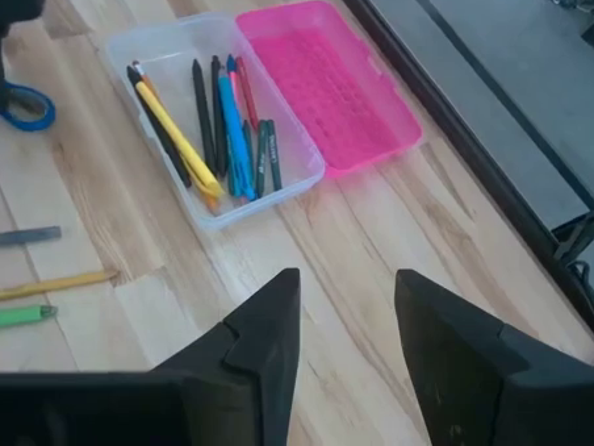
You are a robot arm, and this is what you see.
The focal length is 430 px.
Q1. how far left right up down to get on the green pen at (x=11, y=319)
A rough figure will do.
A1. left by 23 centimeters and down by 12 centimeters

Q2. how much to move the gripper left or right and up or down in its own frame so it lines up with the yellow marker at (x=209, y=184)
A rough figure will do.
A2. left by 10 centimeters and down by 6 centimeters

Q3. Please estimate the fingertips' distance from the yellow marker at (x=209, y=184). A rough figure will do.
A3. roughly 29 centimeters

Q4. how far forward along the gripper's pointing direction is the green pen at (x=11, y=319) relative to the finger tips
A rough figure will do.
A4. roughly 16 centimeters

